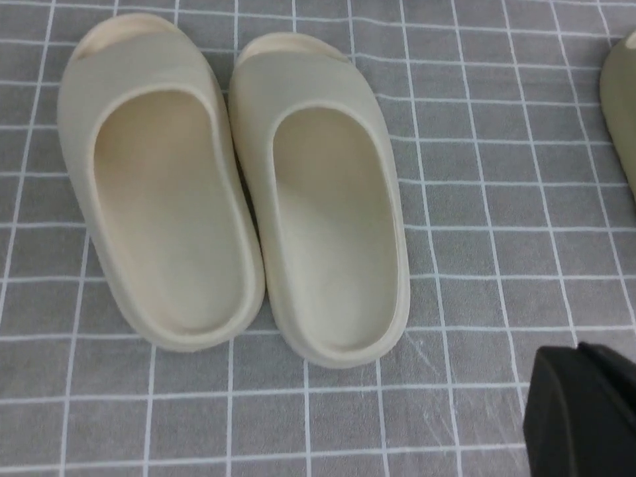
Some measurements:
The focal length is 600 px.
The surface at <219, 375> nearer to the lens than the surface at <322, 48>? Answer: yes
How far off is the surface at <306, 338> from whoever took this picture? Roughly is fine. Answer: about 367 mm
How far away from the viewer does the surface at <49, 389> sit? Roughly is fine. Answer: about 375 mm
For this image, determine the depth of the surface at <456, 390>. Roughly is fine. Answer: about 392 mm
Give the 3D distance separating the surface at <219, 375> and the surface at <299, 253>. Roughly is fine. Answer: about 94 mm
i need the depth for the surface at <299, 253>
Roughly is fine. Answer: about 402 mm
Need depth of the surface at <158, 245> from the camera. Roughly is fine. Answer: about 396 mm
